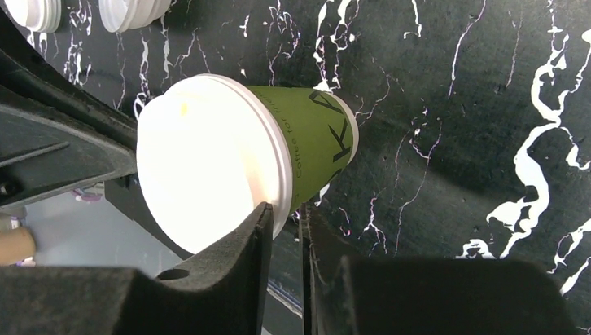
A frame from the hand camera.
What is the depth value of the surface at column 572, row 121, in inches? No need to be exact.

7 in

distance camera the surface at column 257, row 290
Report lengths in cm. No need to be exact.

12 cm

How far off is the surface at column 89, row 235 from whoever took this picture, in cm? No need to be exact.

54 cm

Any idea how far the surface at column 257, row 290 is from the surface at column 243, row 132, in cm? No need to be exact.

6 cm

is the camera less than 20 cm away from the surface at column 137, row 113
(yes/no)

no

